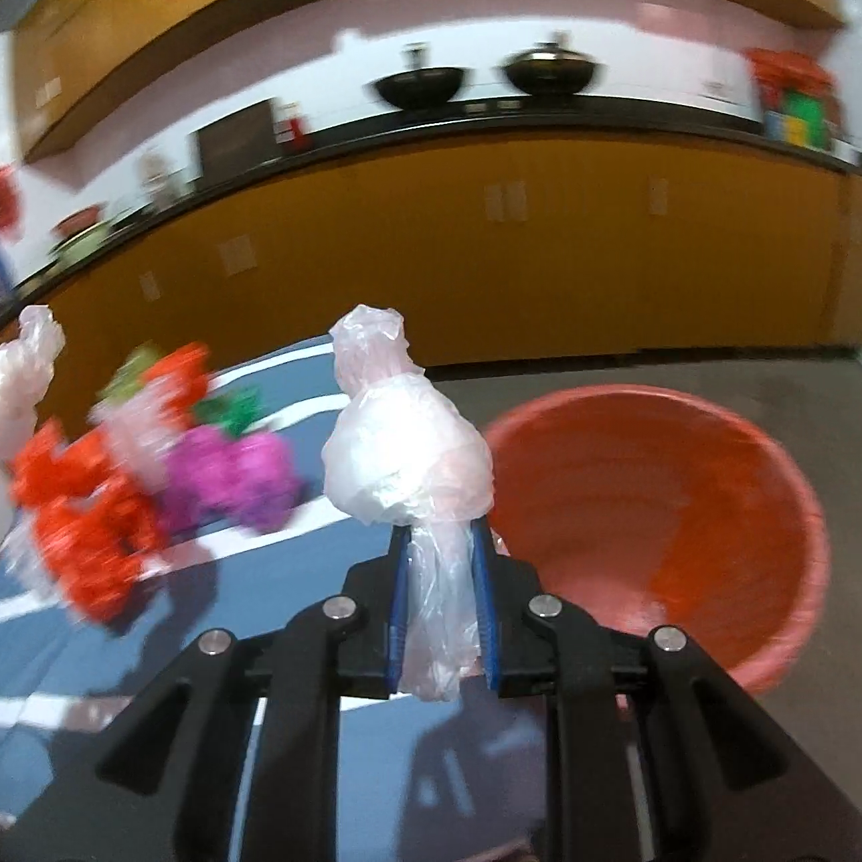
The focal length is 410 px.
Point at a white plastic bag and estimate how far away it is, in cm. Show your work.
Position in the image: (401, 455)
Endpoints: (336, 506), (492, 497)
Apparent span = sqrt((492 - 336)^2 + (506 - 497)^2) = 156 px
Physical span ≈ 4.7 cm
Depth = focal length * physical span / apparent span = 410 * 4.7 / 156 = 12.4 cm
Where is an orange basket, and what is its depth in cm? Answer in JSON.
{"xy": [650, 506], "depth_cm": 38.7}
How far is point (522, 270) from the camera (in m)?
1.032
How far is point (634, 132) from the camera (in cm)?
74.1
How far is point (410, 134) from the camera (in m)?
0.804
